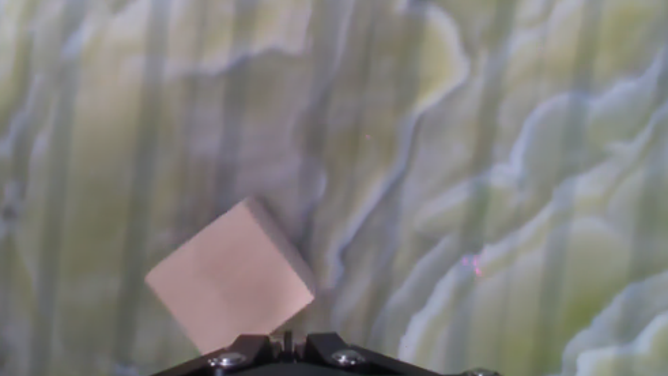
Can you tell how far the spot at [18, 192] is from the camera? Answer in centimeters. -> Roughly 28.8cm from the viewpoint.
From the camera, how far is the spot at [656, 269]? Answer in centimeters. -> Approximately 30.0cm.
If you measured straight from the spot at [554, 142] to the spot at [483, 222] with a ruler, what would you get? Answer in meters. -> About 0.049m apart.
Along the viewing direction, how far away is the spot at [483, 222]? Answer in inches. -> 11.6in from the camera.
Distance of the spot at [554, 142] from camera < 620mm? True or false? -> true
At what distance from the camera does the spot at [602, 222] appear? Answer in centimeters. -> The camera is 29.7cm from the spot at [602, 222].
